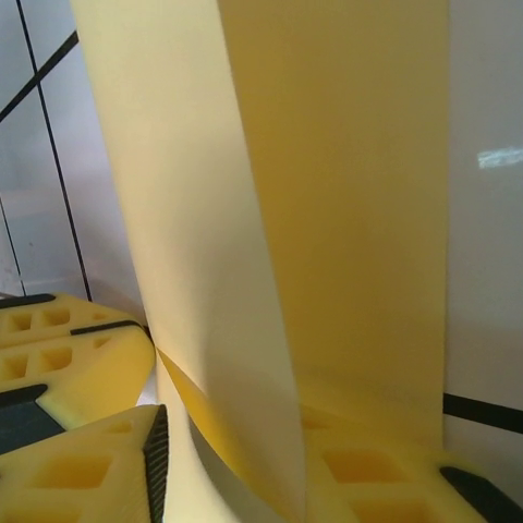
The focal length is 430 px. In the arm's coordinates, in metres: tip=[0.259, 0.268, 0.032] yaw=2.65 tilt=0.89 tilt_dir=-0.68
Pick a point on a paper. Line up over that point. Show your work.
Paper: pixel (338, 196)
Going straight down, the gripper lands at: (279, 389)
Gap right in the picture ≈ 0.013 m
Gap up in the picture ≈ 0.049 m
Picture right, in the arm's axes = (cos(yaw), sin(yaw)) = (cos(2.65), sin(2.65)) = (-0.882, 0.472)
Picture up, in the arm's axes = (-sin(yaw), cos(yaw)) = (-0.472, -0.882)
Move = gap right × picture right + gap up × picture up = 0.013 × (-0.882, 0.472) + 0.049 × (-0.472, -0.882) = (-0.035, -0.037) m
New position = tip + move = (0.259, 0.268) + (-0.035, -0.037) = (0.224, 0.231) m
Distance to move = √((-0.035)² + (-0.037)²) = 0.051 m
Lined up before moving (within 0.02 m)? 0.051 ≥ 0.02, so no
